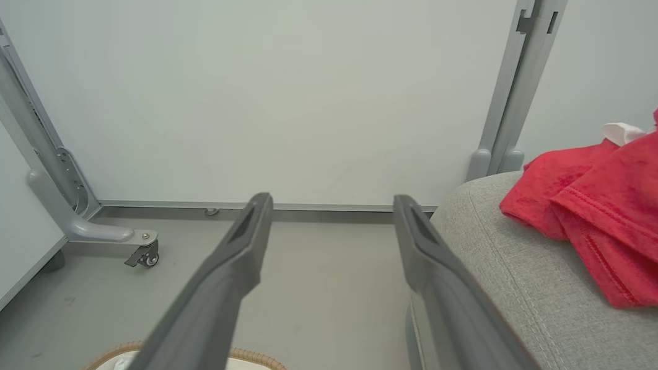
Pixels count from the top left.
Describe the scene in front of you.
My two gripper fingers point towards white panels in grey metal frames, standing on a plain grey floor. On the right, red fabric lies on a grey upholstered surface, with a bit of white beside it. The edge of a round object with a tan woven-looking rim shows at the bottom.
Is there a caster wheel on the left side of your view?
Yes, there is.
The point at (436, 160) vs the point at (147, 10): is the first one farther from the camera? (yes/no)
Yes
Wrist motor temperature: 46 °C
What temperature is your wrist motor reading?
My wrist motor is reading 46 °C.
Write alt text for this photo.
A robot gripper faces white panels on a grey floor, with red cloth on grey upholstery to the right.
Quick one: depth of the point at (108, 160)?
~71.0 cm
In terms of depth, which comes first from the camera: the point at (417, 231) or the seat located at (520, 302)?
The point at (417, 231)
